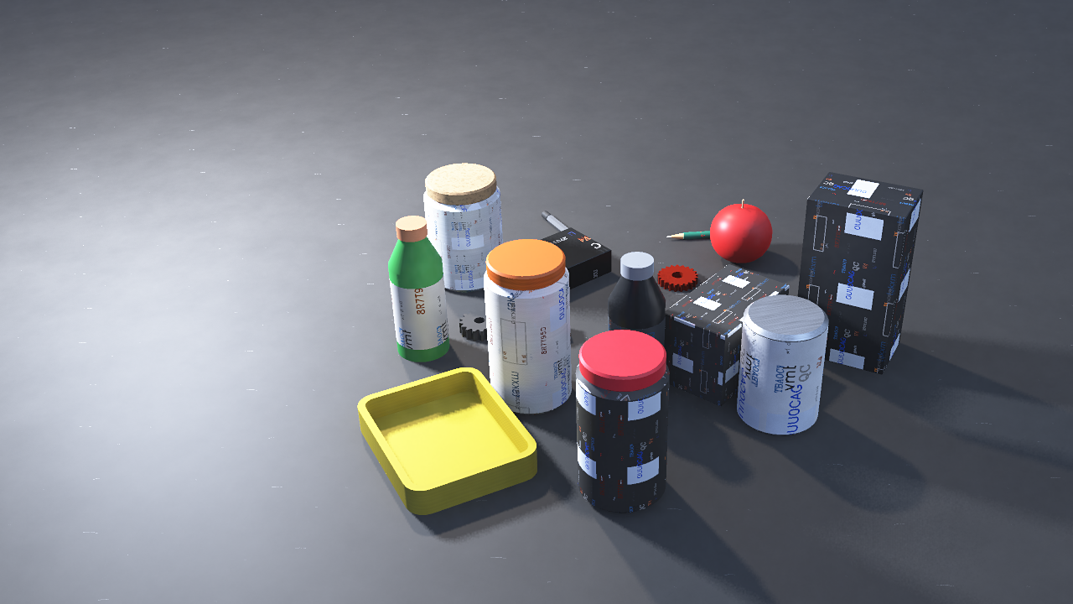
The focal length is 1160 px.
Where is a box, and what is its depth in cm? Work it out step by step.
Position in the image: (859, 265)
Endpoints: (839, 362), (867, 179)
Span in pixels = √((867 - 839)² + (362 - 179)²) = 185 px
True span ≈ 18.2 cm
Depth = focal length × true span / span in pixels = 1160 × 18.2 / 185 = 114.1 cm
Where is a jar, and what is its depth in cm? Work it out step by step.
Position in the image: (622, 420)
Endpoints: (622, 330), (622, 512)
Span in pixels = 512 - 330 = 182 px
True span ≈ 15.2 cm
Depth = focal length × true span / span in pixels = 1160 × 15.2 / 182 = 96.9 cm
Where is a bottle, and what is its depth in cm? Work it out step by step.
Position in the image: (417, 293)
Endpoints: (410, 215), (424, 361)
Span in pixels = √((424 - 410)² + (361 - 215)²) = 147 px
True span ≈ 15.1 cm
Depth = focal length × true span / span in pixels = 1160 × 15.1 / 147 = 119.2 cm
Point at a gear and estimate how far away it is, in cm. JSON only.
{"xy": [677, 278], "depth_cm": 128.3}
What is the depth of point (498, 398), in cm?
107.3
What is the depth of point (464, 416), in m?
1.091
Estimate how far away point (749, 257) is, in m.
1.298
